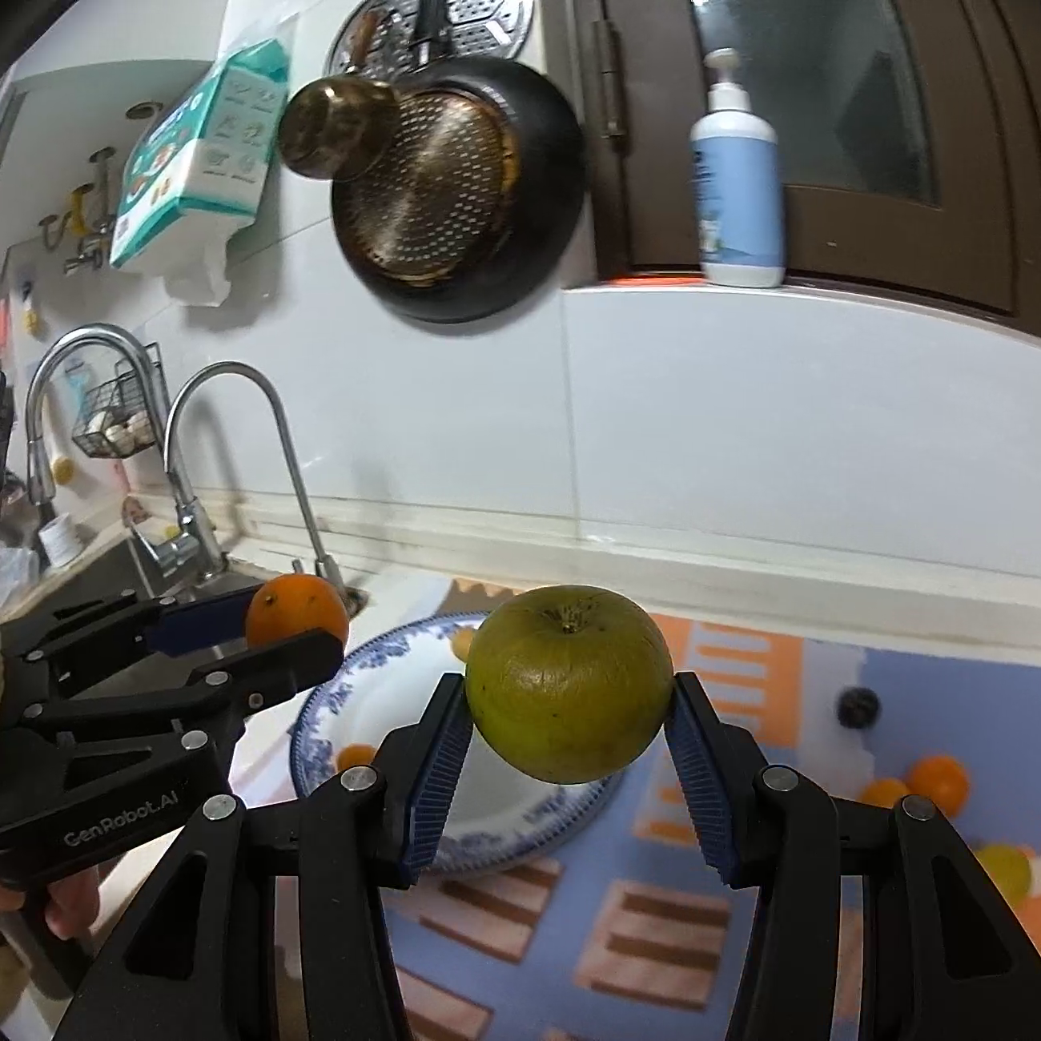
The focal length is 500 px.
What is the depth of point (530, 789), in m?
0.250
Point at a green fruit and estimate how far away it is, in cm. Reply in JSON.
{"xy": [567, 670], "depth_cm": 9.9}
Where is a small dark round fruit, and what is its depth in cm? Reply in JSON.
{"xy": [856, 706], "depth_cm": 25.7}
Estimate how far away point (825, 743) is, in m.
0.259
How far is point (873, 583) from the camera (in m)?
0.327
